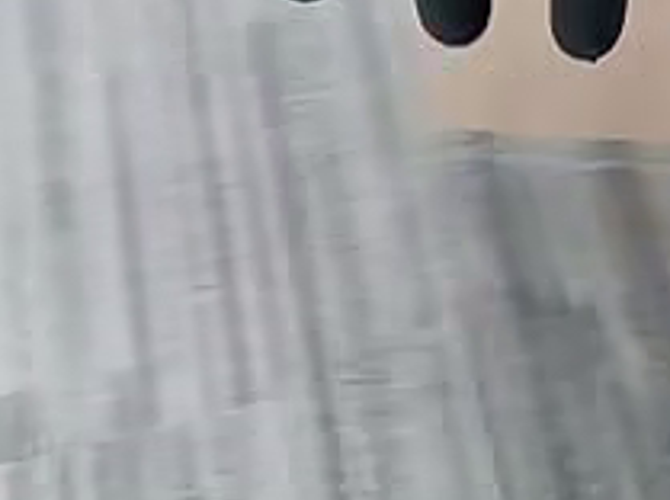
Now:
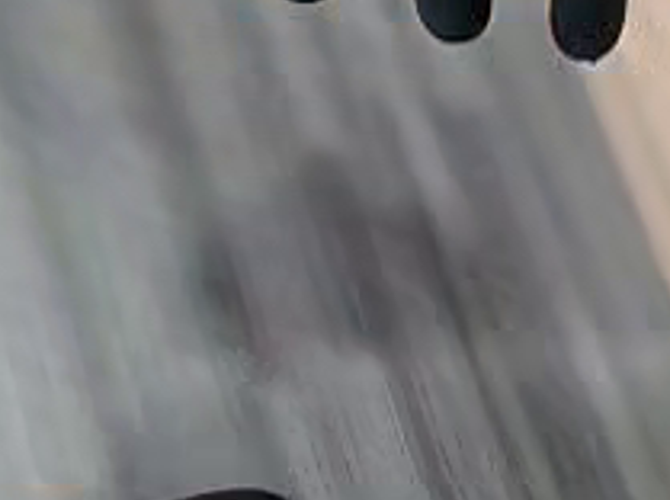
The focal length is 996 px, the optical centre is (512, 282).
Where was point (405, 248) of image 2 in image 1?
out of view
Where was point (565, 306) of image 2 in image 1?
out of view
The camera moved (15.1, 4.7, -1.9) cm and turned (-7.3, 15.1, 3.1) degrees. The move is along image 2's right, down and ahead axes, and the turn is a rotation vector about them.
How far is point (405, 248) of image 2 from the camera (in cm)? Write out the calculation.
Match in image 1: out of view, so can't triangulate
Depth ≈ 65.4 cm
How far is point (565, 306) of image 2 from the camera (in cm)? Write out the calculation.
Match in image 1: out of view, so can't triangulate
Depth ≈ 66.9 cm
